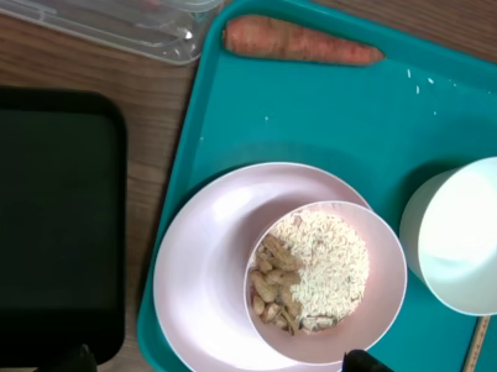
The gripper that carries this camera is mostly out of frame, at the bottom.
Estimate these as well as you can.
How far laterally do the gripper fingers have to travel to be aligned with the round white cup located at (x=484, y=215), in cm? Reply in plain English.

Relative to the jaws, the side-to-side position of the round white cup located at (x=484, y=215) is 22.2 cm right.

Depth reading at the thin wooden chopstick located at (x=472, y=356), in cm? Reply in plain English.

From the look of it, the thin wooden chopstick located at (x=472, y=356) is 35.8 cm from the camera.

Is the thin wooden chopstick located at (x=472, y=356) left or right of the gripper, and by how much, in cm? Reply in plain English.

Measured left/right from the fingertips, the thin wooden chopstick located at (x=472, y=356) sits 22.8 cm right.

From the fingertips, how far forward (along the gripper axis) is the round white cup located at (x=484, y=215), in cm? Reply in plain English.

Only counting the approach direction, the round white cup located at (x=484, y=215) is forward of the fingertip plane by 23.3 cm.

